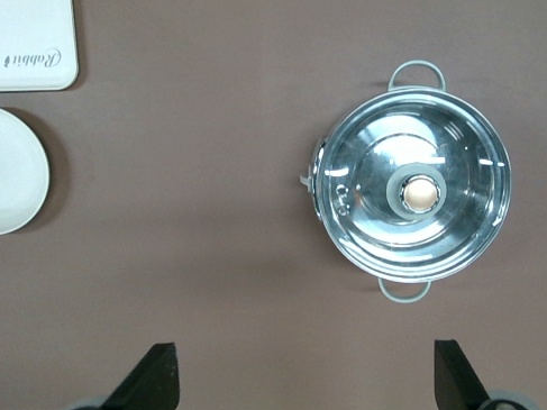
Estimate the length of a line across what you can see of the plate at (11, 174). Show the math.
Physical size ≈ 17.8 cm
Opposite edges: (11, 115), (11, 230)
Size in the image = 230 - 115 = 115 px
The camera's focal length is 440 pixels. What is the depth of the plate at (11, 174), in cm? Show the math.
Depth = focal length · physical size / size in the image = 440 · 17.8 / 115 = 68.1 cm
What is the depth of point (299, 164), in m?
0.67
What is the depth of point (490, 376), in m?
0.70
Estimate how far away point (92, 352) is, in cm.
70.8
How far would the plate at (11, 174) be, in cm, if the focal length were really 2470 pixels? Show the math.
Depth = focal length · physical size / size in the image = 2470 · 17.8 / 115 = 382.3 cm
